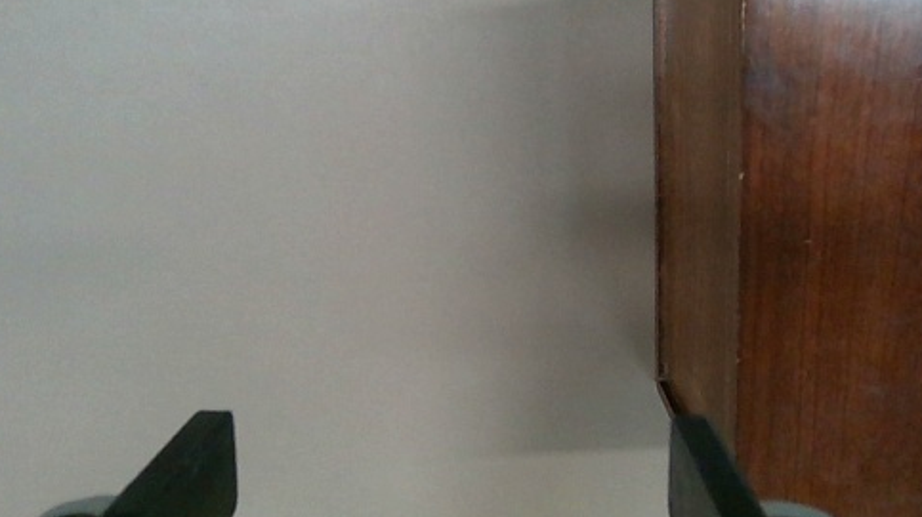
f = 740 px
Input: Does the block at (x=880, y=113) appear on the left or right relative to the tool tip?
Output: right
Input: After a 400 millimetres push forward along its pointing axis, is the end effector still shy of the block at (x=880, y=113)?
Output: No
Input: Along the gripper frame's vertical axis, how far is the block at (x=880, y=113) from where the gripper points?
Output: Up: 74 millimetres
